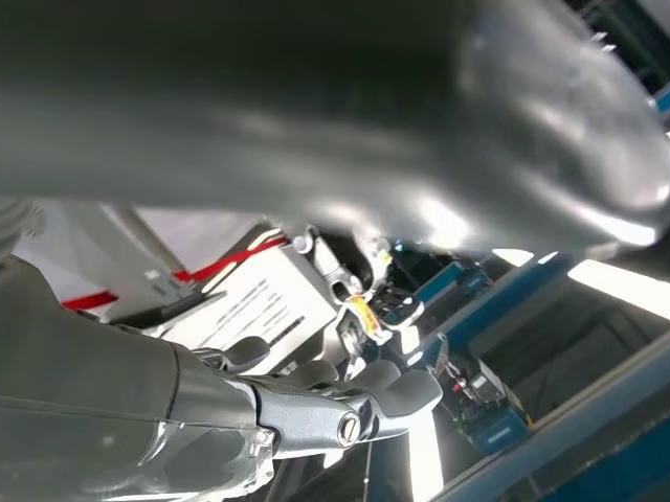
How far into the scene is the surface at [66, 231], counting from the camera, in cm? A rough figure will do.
about 135 centimetres
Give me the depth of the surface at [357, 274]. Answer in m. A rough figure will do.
about 2.07 metres
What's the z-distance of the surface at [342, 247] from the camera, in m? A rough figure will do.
about 2.07 metres
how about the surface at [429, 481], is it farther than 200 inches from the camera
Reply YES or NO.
NO
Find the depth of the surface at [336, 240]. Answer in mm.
about 2072 millimetres
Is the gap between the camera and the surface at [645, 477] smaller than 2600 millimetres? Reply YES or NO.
YES
